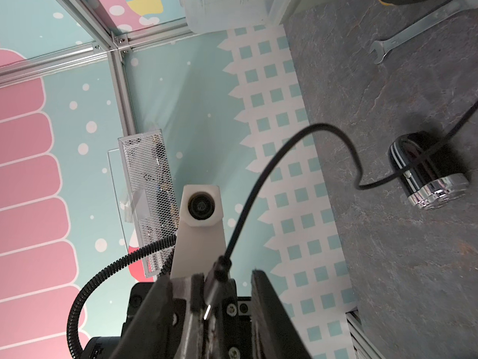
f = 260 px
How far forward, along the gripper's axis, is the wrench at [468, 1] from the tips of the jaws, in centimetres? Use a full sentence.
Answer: Ignoring sideways offset, the wrench at [468, 1] is ahead of the fingertips along the gripper's axis by 16.3 cm.
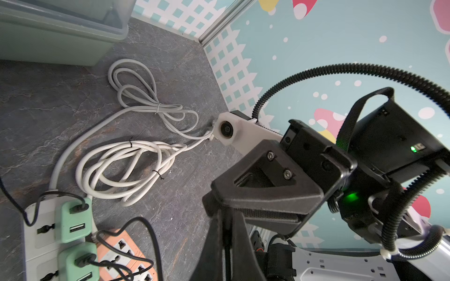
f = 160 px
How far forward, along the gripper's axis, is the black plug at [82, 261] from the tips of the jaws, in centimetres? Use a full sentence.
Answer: Ignoring sideways offset, the black plug at [82, 261] is ahead of the fingertips along the gripper's axis by 2.6 cm.
